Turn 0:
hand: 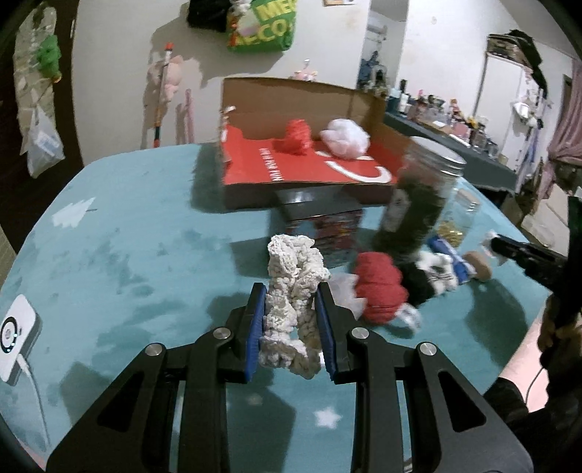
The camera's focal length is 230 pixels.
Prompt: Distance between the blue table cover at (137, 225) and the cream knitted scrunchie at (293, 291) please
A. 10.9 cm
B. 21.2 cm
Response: B

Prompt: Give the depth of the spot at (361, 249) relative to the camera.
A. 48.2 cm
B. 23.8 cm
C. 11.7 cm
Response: B

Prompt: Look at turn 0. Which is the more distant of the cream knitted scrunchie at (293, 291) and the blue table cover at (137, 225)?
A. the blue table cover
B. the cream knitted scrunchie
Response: A

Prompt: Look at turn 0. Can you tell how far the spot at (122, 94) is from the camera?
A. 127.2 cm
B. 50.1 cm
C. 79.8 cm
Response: C

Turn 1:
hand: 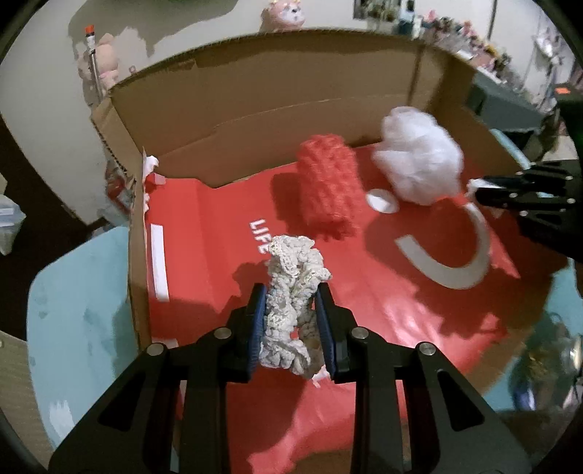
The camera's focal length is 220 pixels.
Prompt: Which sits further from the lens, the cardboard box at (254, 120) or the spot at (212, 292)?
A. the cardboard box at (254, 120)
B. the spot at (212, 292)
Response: A

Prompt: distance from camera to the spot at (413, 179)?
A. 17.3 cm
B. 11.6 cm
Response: A

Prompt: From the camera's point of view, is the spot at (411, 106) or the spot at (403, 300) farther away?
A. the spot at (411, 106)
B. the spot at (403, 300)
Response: A

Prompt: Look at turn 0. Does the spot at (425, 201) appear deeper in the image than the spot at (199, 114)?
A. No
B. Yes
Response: A

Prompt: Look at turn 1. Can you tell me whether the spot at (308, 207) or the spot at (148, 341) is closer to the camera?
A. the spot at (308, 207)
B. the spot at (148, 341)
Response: B

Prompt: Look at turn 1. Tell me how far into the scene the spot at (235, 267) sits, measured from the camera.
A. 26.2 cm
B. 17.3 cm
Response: B

